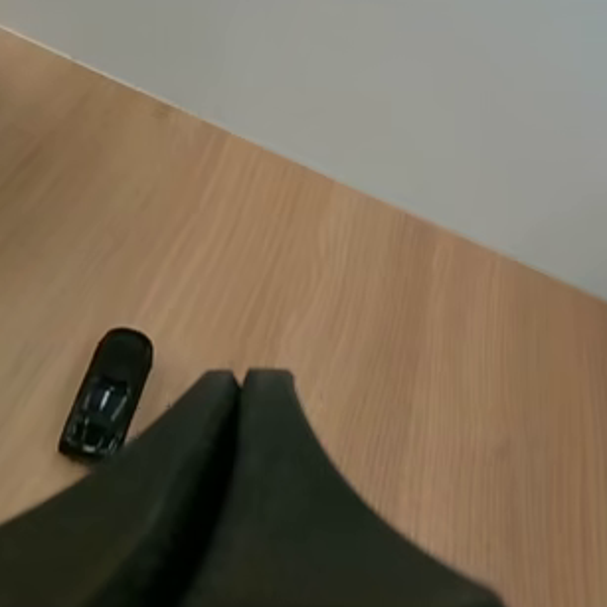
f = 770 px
- Drag the car horizontally toward the nearest side edge of the frame. Which of its sides is at the front, left or right?
= left
- If I pad the canvas so the car ends up centred, which side needs no padding, right or left?
= right
